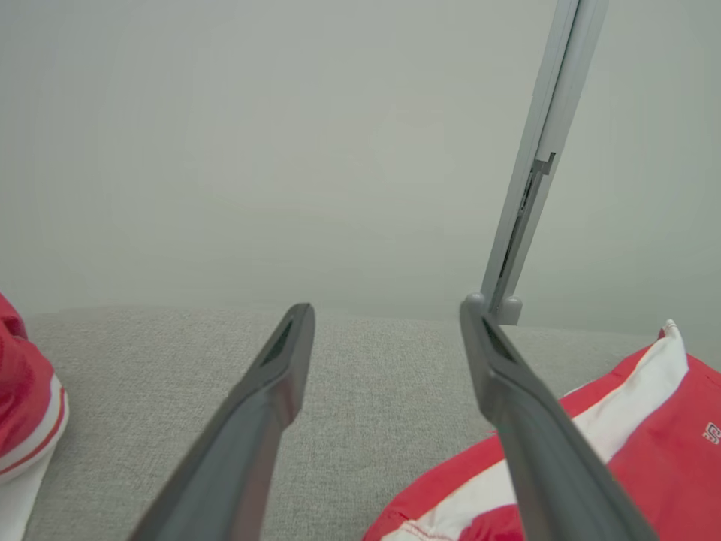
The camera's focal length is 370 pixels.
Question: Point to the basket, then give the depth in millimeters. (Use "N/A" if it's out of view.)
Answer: N/A

Question: Quick one: depth of point [240, 295]? Reply in plain English.
Answer: From the lens, point [240, 295] is about 687 millimetres away.

Question: Can you tell how far point [282, 254] is from the camera? Reply in plain English.
Answer: In camera coordinates, point [282, 254] has a depth of 652 millimetres.

Question: Where in the image can you see a plain pale wall? (Use "N/A" if it's out of view.)
Answer: [215, 150]

Question: Point to an upright grey post. (Use "N/A" if it's out of view.)
Answer: [547, 150]

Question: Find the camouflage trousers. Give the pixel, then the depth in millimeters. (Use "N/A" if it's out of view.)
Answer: N/A

